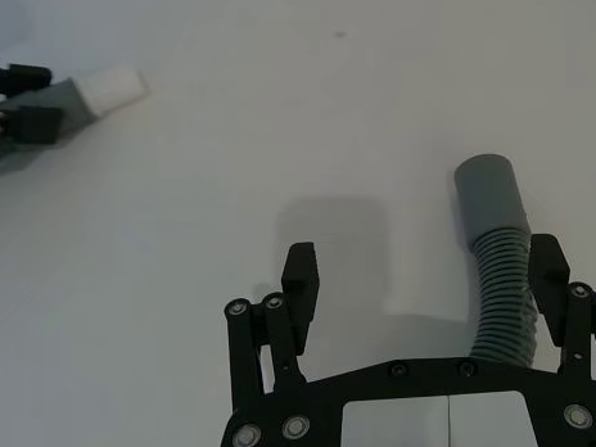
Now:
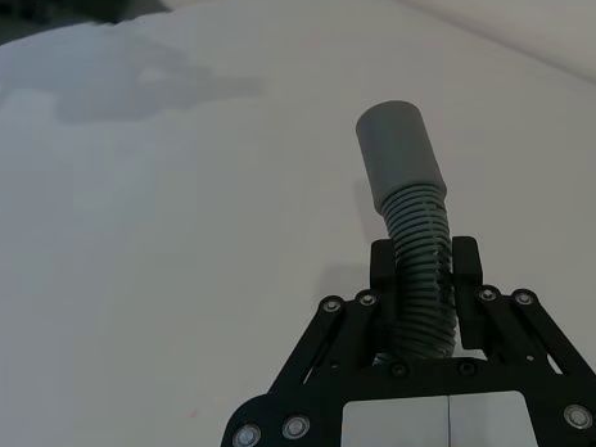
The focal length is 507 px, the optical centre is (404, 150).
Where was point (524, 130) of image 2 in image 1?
[531, 18]
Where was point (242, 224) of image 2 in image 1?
[252, 166]
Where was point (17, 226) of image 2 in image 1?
[2, 212]
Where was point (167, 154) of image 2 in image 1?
[151, 108]
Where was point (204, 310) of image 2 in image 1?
[234, 261]
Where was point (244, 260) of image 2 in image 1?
[264, 202]
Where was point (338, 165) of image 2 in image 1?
[342, 86]
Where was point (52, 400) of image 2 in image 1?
[92, 383]
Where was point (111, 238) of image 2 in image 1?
[111, 206]
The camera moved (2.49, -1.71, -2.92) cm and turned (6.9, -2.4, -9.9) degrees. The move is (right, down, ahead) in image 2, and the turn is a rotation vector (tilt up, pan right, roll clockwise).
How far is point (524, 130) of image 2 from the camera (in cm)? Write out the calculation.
Match in image 1: (531, 18)
Lens distortion: small
Without the rotation = (531, 18) rotated by (-6.9, 2.4, 9.9) degrees = (566, 105)
Shift in x = 566 - 524 = 42 px
Pixels from centre = 566 - 404 = 162 px
Depth = (focal length * move right - pixels from centre * move ahead) / shift = (507 * 2.49 - 162 * (-2.92)) / 42 = (1262.43 - (-473.04)) / 42 = 1735.47 / 42 = 41.3 cm
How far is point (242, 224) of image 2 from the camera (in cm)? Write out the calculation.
Match in image 1: (252, 166)
Lens distortion: small
Without the rotation = (252, 166) rotated by (-6.9, 2.4, 9.9) degrees = (268, 202)
Shift in x = 268 - 242 = 26 px
Pixels from centre = 268 - 404 = -136 px
Depth = (focal length * move right - pixels from centre * move ahead) / shift = (507 * 2.49 - (-136) * (-2.92)) / 26 = (1262.43 - 397.12) / 26 = 865.31 / 26 = 33.3 cm
